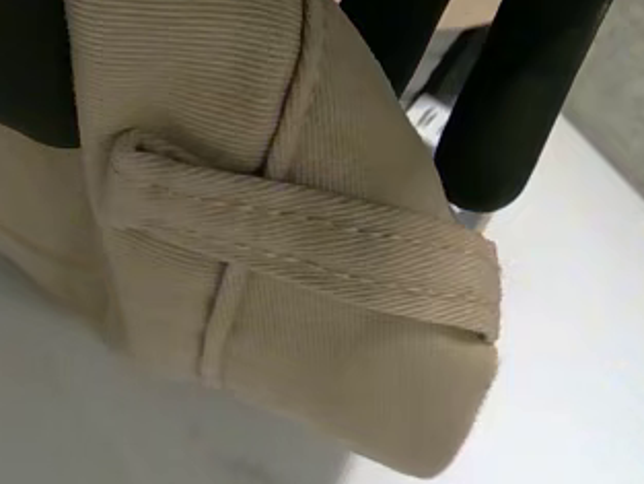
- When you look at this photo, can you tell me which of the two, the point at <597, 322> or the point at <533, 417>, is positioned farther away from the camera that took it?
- As for the point at <597, 322> and the point at <533, 417>, the farther away is the point at <597, 322>.
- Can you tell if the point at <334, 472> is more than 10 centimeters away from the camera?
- Yes.
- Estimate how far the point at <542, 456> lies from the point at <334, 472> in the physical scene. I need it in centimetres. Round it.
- The vector from the point at <334, 472> to the point at <542, 456> has a length of 10 centimeters.
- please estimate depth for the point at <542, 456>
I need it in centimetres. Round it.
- The distance between the lens and the point at <542, 456> is 27 centimeters.
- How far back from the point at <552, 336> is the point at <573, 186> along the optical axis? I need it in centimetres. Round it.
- The offset in depth of the point at <573, 186> relative to the point at <552, 336> is 18 centimeters.
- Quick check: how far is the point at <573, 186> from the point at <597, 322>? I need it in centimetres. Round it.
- The point at <597, 322> lies at a distance from the point at <573, 186> of about 16 centimeters.
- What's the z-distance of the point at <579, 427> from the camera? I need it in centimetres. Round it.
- The estimated depth of the point at <579, 427> from the camera is 30 centimeters.
